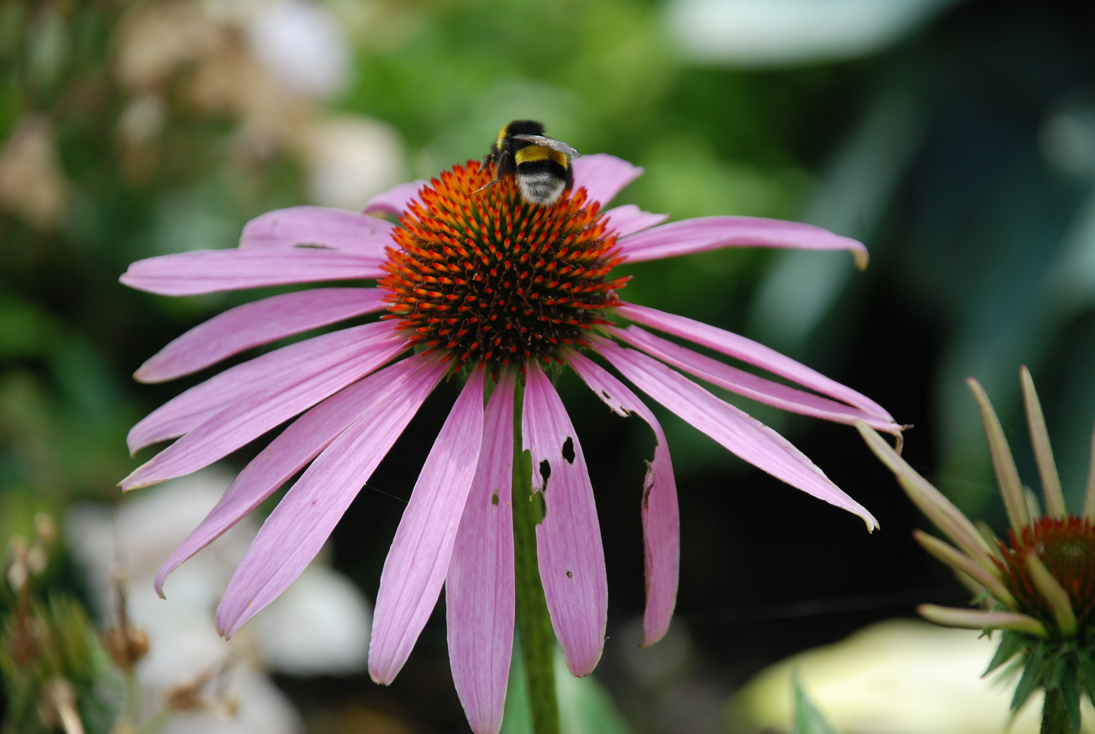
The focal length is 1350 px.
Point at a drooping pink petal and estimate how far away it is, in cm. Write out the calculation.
Pixel: (565, 526)
Edges: (532, 361), (589, 673)
Span in pixels = √((589 − 532)² + (673 − 361)²) = 317 px
Physical span ≈ 4.1 cm
Depth = focal length × physical span ÷ span in pixels = 1350 × 4.1 ÷ 317 = 17.5 cm
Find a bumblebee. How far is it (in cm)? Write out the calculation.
Pixel: (531, 161)
Edges: (497, 138), (568, 187)
Span in pixels = √((568 − 497)² + (187 − 138)²) = 86 px
Physical span ≈ 1.4 cm
Depth = focal length × physical span ÷ span in pixels = 1350 × 1.4 ÷ 86 = 22.0 cm
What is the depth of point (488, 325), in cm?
20.3
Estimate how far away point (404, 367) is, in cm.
20.5
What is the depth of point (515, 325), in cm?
20.1
